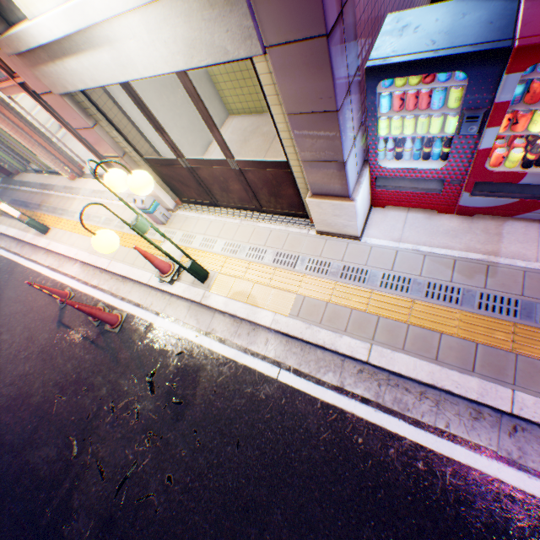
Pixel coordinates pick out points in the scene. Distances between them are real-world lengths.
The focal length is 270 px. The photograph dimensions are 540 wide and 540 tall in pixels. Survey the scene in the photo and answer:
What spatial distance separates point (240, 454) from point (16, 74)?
7623 mm

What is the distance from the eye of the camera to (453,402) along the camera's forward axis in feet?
9.80

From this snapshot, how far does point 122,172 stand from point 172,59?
1.37 meters

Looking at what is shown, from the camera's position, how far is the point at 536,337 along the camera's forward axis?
9.32ft

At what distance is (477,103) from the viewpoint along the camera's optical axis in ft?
8.09

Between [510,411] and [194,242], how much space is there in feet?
16.6

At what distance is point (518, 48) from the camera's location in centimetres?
204

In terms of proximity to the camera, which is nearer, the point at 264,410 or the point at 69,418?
the point at 264,410

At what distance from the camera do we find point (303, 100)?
2486 millimetres

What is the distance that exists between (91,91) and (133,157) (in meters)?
1.06

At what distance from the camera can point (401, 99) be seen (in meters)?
2.84

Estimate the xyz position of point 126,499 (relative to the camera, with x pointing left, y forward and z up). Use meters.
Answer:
(1.98, 3.72, -3.16)

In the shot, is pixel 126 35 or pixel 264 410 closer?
pixel 126 35

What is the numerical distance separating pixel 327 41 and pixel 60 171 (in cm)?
913

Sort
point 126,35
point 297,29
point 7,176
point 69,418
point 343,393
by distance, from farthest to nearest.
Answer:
point 7,176
point 69,418
point 343,393
point 126,35
point 297,29

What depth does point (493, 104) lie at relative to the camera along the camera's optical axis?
2.46 metres

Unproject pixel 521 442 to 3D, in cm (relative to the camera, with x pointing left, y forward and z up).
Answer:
(-249, 267, -171)

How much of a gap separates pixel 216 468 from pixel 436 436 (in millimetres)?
2685

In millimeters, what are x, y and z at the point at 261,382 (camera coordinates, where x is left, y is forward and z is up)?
(125, 3824, -1595)

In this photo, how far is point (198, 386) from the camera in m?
4.12

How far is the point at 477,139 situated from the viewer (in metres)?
2.74

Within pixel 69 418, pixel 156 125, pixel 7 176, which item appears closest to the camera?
pixel 156 125

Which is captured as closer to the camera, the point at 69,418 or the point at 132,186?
the point at 132,186
